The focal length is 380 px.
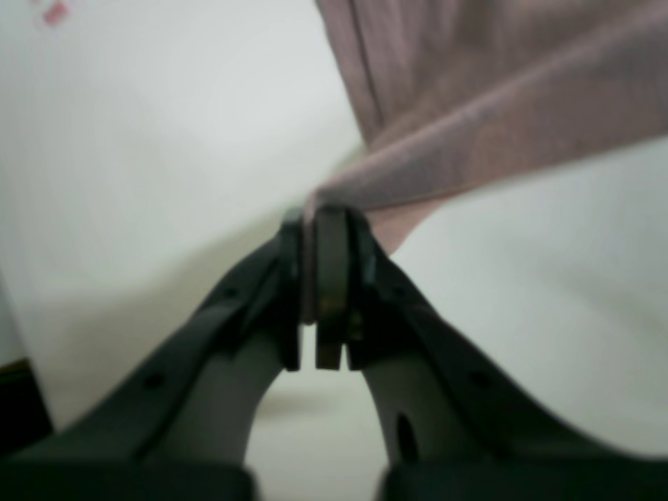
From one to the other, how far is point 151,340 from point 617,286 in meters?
0.273

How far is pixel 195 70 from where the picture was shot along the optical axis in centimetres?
21.4

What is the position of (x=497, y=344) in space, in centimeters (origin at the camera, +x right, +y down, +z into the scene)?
(8.2, 4.7, 19.1)

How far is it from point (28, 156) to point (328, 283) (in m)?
0.302

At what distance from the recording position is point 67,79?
0.249 metres

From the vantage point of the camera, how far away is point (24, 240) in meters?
0.291

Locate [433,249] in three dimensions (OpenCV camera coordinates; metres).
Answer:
(0.051, 0.000, 0.196)

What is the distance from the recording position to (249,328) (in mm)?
81

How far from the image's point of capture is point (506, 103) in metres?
0.166

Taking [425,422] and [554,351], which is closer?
[425,422]

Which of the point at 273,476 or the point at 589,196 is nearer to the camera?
the point at 589,196

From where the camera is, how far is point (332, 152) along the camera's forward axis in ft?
0.643

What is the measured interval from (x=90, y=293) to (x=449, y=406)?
290 mm

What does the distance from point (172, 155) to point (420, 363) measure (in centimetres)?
21.0

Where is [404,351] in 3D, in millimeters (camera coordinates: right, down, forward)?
(15, 21, 78)

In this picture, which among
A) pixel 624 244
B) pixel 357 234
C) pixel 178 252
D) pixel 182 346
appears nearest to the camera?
pixel 182 346

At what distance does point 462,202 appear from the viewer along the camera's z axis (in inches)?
7.36

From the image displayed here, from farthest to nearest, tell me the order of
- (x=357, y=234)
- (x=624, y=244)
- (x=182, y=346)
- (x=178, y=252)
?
(x=178, y=252) → (x=624, y=244) → (x=357, y=234) → (x=182, y=346)

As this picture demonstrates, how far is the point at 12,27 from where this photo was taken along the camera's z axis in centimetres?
26.4

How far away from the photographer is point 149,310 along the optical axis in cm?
25.6

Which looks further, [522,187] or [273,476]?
[273,476]

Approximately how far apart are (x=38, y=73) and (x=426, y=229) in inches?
11.35

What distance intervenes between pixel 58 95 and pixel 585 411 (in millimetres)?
370
